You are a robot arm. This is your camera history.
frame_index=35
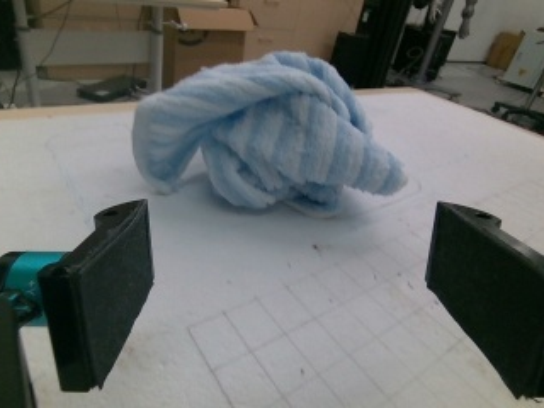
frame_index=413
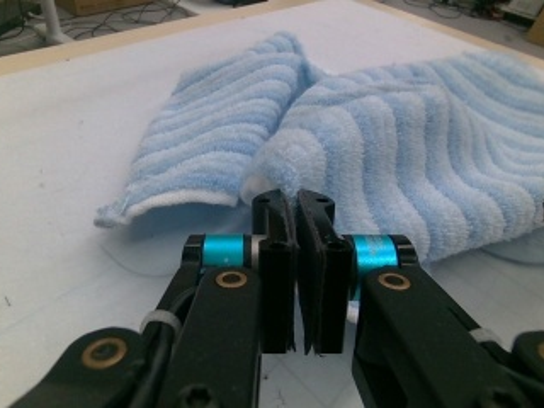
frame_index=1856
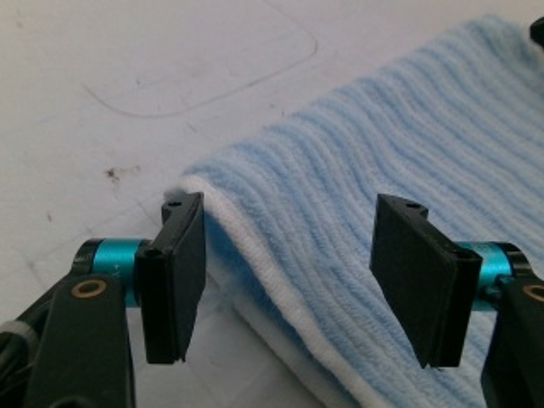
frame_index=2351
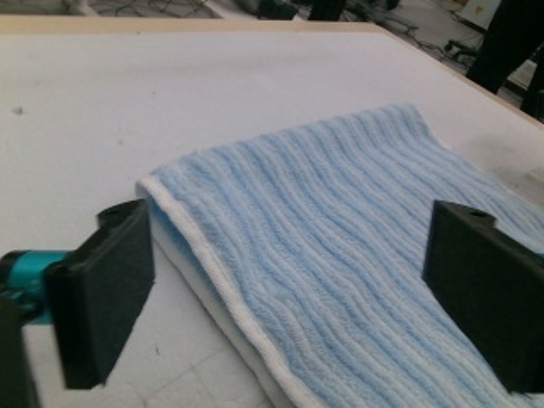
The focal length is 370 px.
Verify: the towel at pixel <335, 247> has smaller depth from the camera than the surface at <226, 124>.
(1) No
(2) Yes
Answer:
2
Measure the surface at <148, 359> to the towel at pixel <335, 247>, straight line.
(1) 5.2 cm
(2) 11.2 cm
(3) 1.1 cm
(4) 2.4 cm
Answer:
2
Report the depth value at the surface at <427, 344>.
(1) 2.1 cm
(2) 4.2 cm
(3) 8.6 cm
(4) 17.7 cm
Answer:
4
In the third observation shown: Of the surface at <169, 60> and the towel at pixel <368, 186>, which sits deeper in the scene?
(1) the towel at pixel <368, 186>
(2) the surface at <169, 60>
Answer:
2
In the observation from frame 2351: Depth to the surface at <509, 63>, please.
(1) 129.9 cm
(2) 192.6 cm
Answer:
1
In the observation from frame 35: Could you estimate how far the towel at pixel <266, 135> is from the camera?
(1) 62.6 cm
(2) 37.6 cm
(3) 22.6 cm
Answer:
3
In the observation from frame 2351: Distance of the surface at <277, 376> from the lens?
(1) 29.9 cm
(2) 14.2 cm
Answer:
2
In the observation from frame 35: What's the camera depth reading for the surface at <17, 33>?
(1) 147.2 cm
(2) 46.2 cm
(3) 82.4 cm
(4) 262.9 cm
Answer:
1
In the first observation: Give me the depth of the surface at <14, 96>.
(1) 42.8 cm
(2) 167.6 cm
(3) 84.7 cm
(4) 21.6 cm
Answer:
2
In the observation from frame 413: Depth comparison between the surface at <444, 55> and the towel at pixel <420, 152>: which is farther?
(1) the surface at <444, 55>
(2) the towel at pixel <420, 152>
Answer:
1
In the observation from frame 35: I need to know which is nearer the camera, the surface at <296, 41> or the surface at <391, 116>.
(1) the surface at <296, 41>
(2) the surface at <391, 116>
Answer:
2
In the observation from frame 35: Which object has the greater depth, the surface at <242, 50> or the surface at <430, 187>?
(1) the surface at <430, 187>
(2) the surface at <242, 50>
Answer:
2
